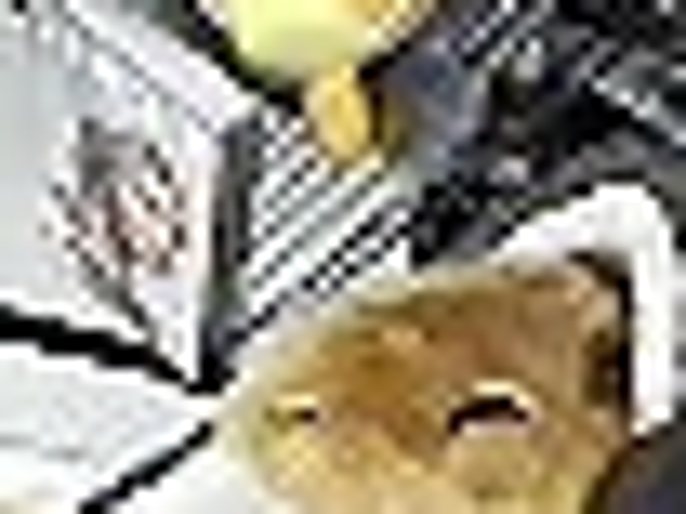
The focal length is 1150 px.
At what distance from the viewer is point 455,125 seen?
70.2cm

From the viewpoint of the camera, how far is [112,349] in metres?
0.900

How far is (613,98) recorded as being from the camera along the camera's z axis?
0.825m

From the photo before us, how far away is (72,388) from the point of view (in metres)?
1.775

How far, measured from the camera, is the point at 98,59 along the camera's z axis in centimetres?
75.0

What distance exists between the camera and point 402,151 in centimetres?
72.6

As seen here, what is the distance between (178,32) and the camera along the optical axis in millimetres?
742

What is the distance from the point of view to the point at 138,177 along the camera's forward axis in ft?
2.596

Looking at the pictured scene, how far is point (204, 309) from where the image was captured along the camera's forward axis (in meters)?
0.830
